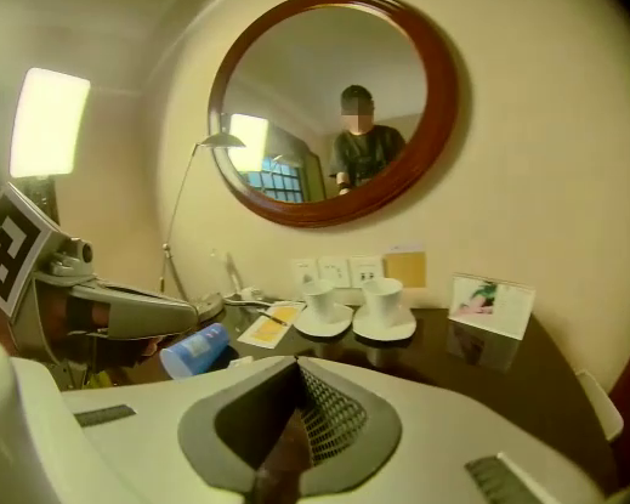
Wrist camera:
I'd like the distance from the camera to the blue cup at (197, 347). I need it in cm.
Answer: About 29.7 cm
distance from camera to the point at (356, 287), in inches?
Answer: About 20.1 in
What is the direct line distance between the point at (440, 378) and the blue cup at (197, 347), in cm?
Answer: About 45.2 cm
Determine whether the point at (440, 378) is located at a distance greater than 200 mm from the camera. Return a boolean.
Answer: True
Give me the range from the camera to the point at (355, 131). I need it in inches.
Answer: About 15.8 in
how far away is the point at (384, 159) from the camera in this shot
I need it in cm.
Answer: About 39.1 cm
